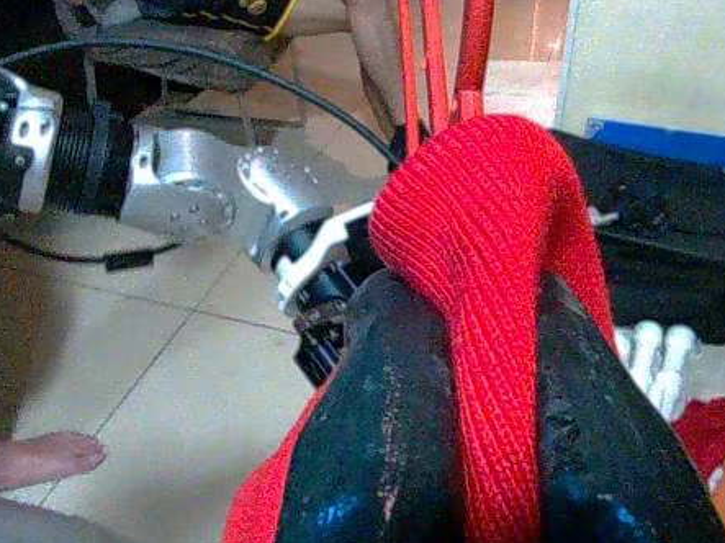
Question: Please tell me the depth of the point at (x=141, y=203) as seen from the camera. Give it in millimeters.
Answer: 375

Question: Please tell me the depth of the point at (x=135, y=17) as seen from the camera. Give it in millimeters.
Answer: 1579

Question: Please tell me the depth of the point at (x=339, y=255) as seen from the camera. Give it in millimeters.
Answer: 378

Question: Please tell me the depth of the point at (x=234, y=177) as seen from the camera. Give it in millimeters.
Answer: 395

